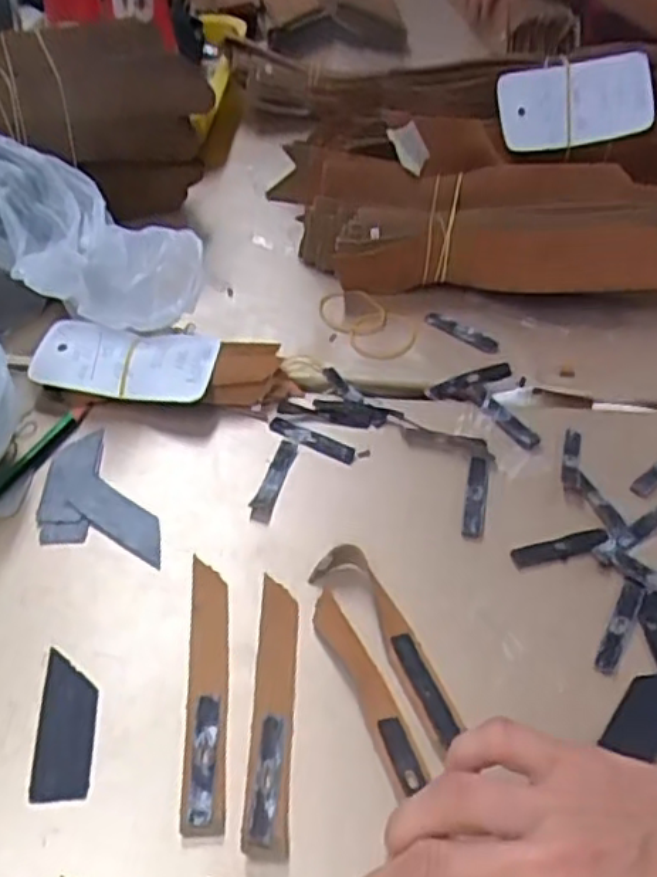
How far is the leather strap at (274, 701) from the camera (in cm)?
35.1
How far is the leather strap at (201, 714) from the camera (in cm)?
35.7
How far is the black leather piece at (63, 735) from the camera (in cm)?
34.4
